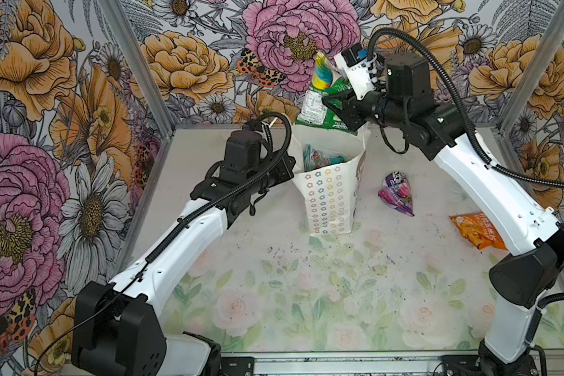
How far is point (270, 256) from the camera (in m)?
0.933
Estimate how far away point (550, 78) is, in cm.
103.9
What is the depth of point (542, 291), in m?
0.538
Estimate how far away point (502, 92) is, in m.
1.180
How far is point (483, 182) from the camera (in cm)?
49.7
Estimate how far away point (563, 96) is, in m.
0.986
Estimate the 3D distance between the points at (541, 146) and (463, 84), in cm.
30.4
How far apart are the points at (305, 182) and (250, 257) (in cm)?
29.9
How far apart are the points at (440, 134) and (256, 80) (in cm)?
75.6
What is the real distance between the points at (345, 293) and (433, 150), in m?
0.493
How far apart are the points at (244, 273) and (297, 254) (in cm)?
14.3
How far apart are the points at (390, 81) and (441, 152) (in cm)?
14.3
